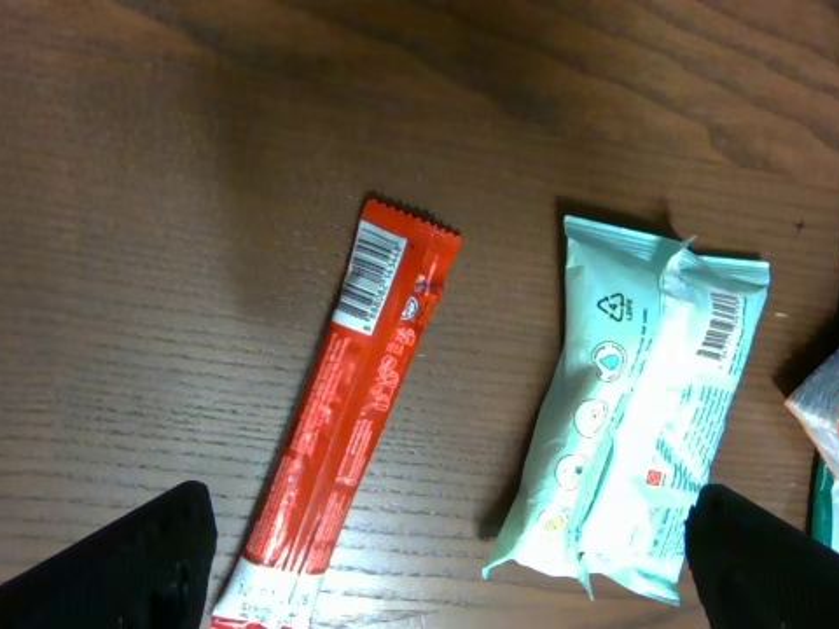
> Moving leftward in the image from the red stick pack at <404, 250>, is the gripper heading away from or toward the pale green pack at <665, 304>?
away from
> If the red stick pack at <404, 250> slid into the pale green pack at <665, 304>, which way would the pale green pack at <665, 304> get knocked from the camera's view, right or left?
right
